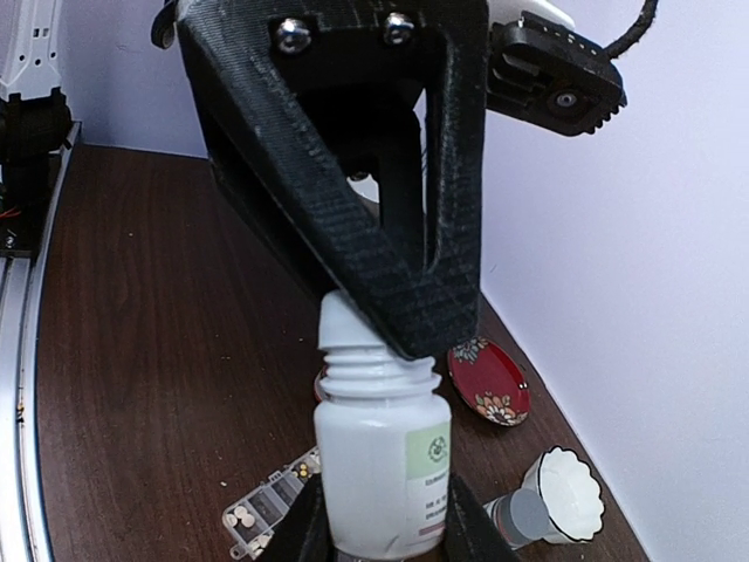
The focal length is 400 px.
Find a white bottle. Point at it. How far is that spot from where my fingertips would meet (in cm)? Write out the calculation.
Where the fingertips would meet: at (386, 490), depth ≈ 9.2 cm
White bottle: at (380, 420), depth ≈ 7.1 cm
Forward = object depth - fingertip depth = 7.1 - 9.2 = -2.1 cm
Right of the fingertips ≈ -0.2 cm
Down from the fingertips ≈ -2.8 cm
Distance = √(forward² + right² + down²) = √((-2.1)² + (-0.2)² + (-2.8)²) = 3.5 cm
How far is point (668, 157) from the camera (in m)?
0.506
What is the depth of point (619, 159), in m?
0.573
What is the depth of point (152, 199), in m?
0.475
